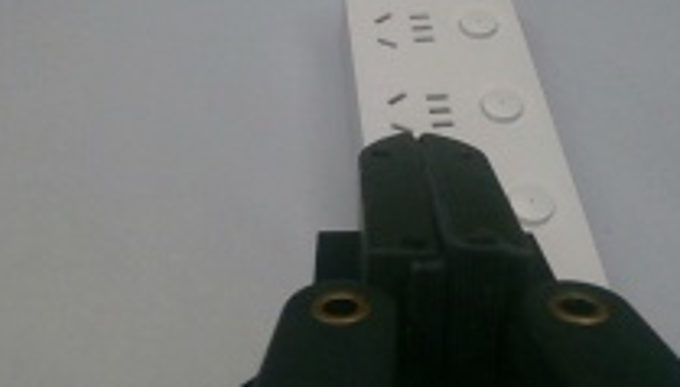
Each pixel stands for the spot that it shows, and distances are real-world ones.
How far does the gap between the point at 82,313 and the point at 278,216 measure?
0.073 meters

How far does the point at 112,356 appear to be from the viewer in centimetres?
23.0

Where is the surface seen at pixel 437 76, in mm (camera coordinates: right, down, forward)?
(35, -42, 253)

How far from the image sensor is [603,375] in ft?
0.202

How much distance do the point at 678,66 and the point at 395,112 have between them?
0.139 meters

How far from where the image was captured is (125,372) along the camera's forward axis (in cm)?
22.7

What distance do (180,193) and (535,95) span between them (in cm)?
13.4

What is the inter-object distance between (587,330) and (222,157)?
219 mm

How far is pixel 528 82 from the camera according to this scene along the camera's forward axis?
251mm

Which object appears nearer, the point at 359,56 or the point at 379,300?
the point at 379,300

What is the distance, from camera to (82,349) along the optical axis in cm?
23.1

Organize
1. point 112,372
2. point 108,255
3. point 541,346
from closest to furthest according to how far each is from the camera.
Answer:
point 541,346 → point 112,372 → point 108,255

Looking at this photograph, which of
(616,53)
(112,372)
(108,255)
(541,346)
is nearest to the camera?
(541,346)

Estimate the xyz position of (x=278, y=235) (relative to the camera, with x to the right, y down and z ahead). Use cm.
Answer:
(-2.2, 1.5, 25.4)

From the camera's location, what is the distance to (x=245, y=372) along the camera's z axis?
227mm

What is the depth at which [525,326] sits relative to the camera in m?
0.069

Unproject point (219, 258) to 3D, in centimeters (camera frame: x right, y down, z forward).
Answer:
(-4.2, 2.2, 24.9)

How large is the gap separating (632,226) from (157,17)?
0.715 ft

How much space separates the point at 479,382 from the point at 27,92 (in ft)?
0.873

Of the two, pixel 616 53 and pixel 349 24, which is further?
pixel 616 53

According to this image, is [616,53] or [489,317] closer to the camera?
[489,317]

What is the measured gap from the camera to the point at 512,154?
0.234 metres

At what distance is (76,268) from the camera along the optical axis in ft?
0.811
